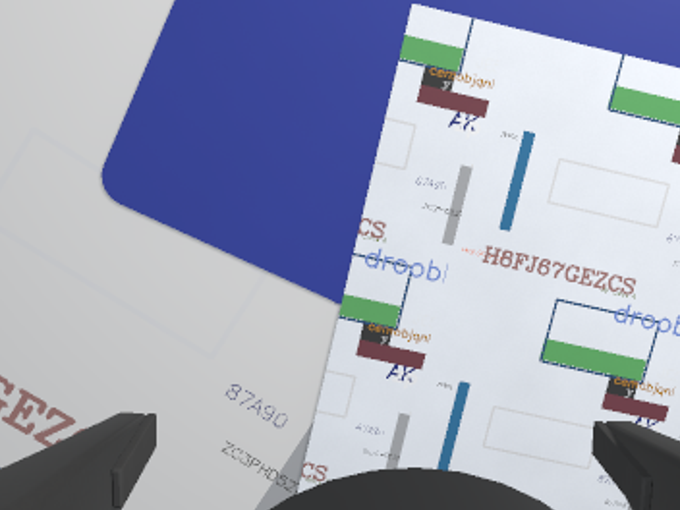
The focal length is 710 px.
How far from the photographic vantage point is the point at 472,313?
0.261 m

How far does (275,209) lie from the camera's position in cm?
25.3

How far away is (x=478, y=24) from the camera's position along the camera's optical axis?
24.4 cm

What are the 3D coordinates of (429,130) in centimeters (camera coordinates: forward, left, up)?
(25.0, -3.2, 4.5)

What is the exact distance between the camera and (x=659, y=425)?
0.270 meters

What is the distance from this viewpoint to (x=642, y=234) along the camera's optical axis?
258 millimetres

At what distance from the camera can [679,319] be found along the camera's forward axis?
26.4 centimetres

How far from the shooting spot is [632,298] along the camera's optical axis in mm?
262

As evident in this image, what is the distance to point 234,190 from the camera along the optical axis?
0.826 ft

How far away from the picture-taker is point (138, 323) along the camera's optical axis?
0.851 ft
